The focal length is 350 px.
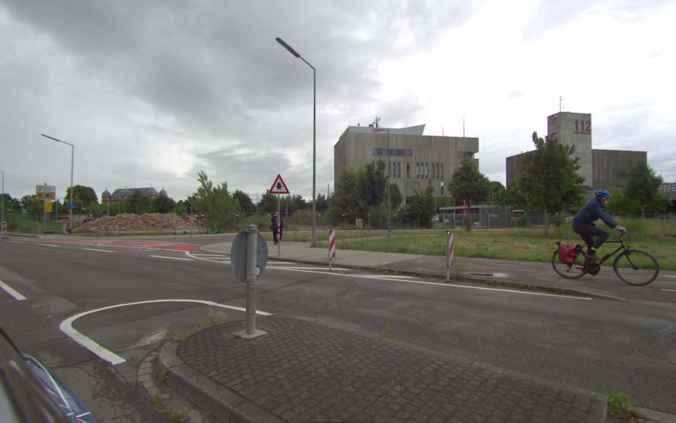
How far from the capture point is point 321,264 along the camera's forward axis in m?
12.0

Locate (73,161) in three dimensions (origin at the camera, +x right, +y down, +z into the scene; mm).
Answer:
(-24539, -4518, 33217)

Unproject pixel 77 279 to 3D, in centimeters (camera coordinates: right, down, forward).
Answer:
(-721, 191, 993)

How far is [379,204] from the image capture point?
1208 inches

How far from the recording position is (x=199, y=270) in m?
11.8

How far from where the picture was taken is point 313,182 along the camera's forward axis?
1665 cm

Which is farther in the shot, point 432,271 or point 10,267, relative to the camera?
point 10,267

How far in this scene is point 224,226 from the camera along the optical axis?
123 ft

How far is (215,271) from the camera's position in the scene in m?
11.5

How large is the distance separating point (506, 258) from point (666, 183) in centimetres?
3888

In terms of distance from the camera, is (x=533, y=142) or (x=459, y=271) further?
(x=533, y=142)

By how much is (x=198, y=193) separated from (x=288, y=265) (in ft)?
90.7

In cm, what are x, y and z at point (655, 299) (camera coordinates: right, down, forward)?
(592, 158, 645)

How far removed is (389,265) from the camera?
38.4 ft

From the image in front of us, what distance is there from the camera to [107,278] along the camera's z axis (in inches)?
401

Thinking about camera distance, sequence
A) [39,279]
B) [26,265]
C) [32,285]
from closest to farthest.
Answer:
1. [32,285]
2. [39,279]
3. [26,265]

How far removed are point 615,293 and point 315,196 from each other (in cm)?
1198

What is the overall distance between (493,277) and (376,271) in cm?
305

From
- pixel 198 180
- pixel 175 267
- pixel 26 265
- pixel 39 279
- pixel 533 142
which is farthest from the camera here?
pixel 198 180

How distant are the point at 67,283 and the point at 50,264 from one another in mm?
6123

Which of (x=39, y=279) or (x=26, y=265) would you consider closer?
(x=39, y=279)

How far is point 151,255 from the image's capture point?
17.8m

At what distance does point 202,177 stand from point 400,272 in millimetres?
32067
